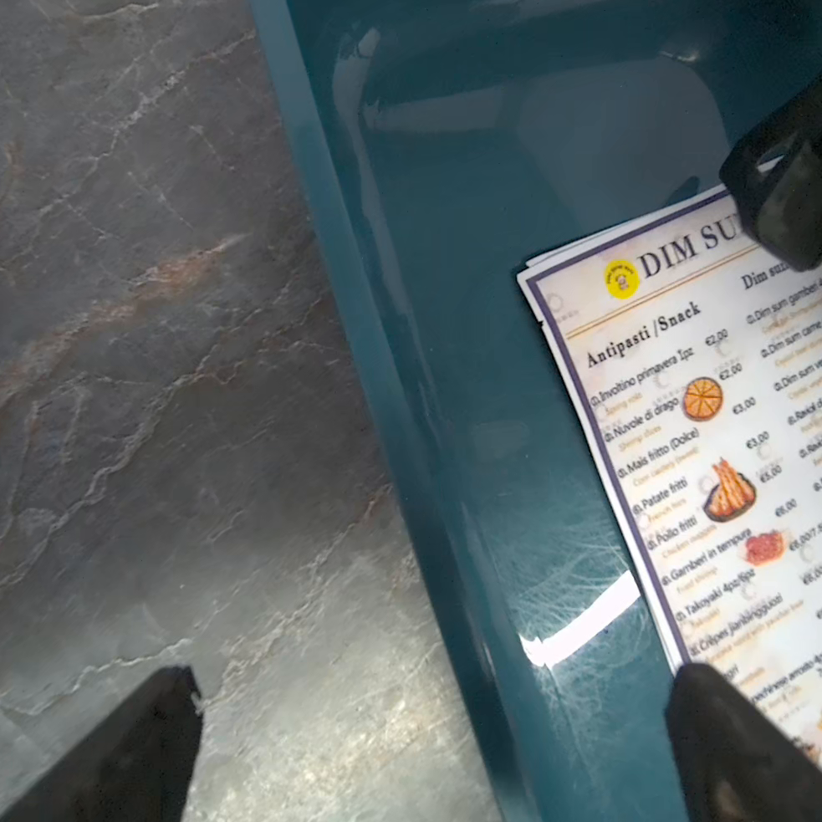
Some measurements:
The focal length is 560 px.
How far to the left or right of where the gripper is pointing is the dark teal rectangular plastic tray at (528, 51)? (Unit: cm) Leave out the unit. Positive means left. -3.7
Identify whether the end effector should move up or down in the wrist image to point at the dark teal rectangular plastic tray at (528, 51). up
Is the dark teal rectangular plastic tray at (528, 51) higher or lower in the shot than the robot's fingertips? higher
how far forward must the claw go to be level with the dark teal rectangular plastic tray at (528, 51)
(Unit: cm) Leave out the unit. 15.7
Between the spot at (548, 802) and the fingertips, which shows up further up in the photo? the fingertips
